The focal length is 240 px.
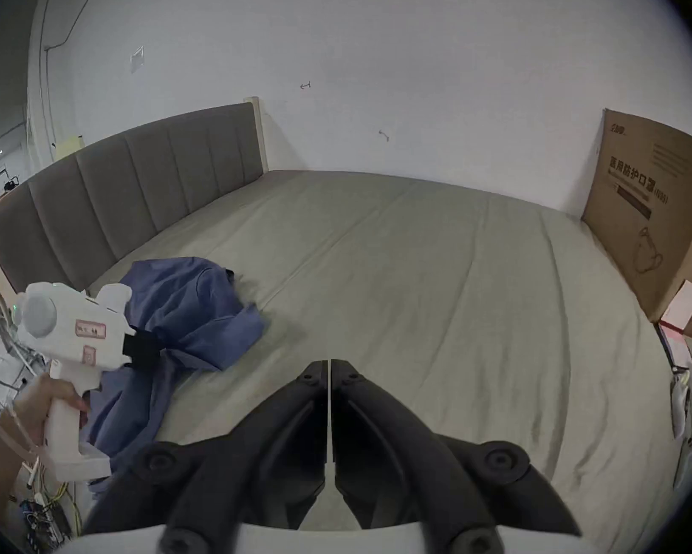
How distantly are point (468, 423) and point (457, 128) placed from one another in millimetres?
910

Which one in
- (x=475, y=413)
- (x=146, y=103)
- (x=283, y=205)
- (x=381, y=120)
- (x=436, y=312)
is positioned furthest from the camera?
(x=146, y=103)

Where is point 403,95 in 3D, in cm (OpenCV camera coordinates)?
(22.8, -66.5, 71.1)

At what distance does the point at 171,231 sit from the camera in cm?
61.5

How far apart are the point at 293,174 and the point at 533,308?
3.291 feet

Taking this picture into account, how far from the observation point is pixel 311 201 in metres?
0.71

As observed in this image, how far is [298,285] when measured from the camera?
1.357 ft

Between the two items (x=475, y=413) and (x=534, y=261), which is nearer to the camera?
(x=475, y=413)

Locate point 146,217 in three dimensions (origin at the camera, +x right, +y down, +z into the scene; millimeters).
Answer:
(-613, -176, 557)

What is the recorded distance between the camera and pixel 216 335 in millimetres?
305

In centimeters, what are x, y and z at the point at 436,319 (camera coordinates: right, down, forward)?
(13.6, 6.5, 34.7)

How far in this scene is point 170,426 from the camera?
0.685 ft

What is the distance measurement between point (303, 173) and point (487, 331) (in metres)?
0.94

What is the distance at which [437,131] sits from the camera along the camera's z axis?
758 mm

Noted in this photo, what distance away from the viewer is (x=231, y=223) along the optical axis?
62.0cm

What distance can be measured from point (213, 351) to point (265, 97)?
1102 millimetres

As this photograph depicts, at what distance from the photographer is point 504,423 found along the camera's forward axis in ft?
0.70

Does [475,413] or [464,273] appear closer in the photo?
[475,413]

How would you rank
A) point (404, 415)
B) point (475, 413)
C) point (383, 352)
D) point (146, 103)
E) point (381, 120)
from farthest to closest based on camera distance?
point (146, 103) → point (381, 120) → point (383, 352) → point (475, 413) → point (404, 415)

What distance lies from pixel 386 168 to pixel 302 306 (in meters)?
0.77

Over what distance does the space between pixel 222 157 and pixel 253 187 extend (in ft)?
0.59

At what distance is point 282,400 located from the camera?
0.08 metres

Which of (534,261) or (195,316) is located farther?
(534,261)
